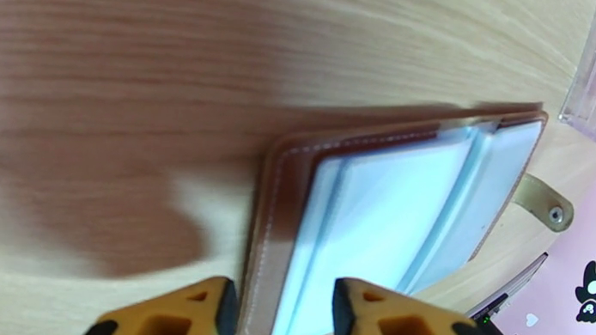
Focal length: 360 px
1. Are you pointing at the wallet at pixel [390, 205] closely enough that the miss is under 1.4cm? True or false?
False
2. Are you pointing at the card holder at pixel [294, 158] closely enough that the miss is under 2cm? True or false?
False
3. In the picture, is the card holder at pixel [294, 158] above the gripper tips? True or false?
True
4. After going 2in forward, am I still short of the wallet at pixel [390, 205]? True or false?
False
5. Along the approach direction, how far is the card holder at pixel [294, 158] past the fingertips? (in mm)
13
